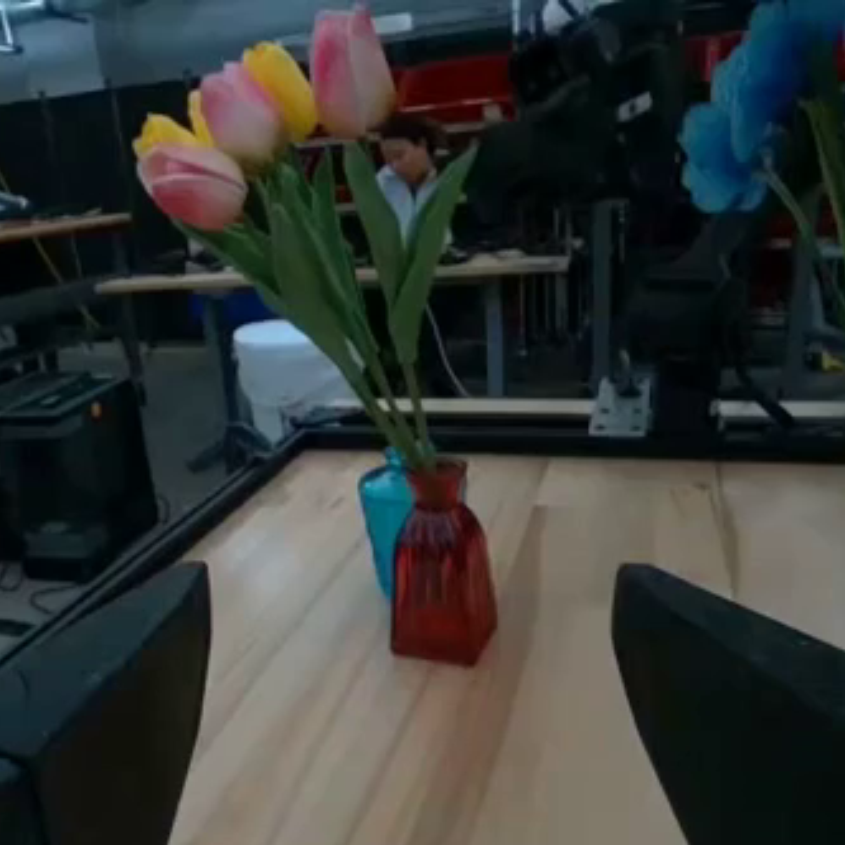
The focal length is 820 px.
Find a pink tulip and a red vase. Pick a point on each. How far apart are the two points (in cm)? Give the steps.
Pink tulip: pixel (353, 85), depth ~ 33.8 cm
Red vase: pixel (442, 617), depth ~ 46.1 cm
Gap in the image plane ~ 24.8 cm
Depth gap = 46.1 - 33.8 = 12.3 cm
Distance = sqrt(gap in the image plane**2 + depth gap**2) = sqrt(24.8**2 + 12.3**2) = 27.7 cm
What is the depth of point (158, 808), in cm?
8.6
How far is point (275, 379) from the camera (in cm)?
268.3
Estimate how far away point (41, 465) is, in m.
2.415
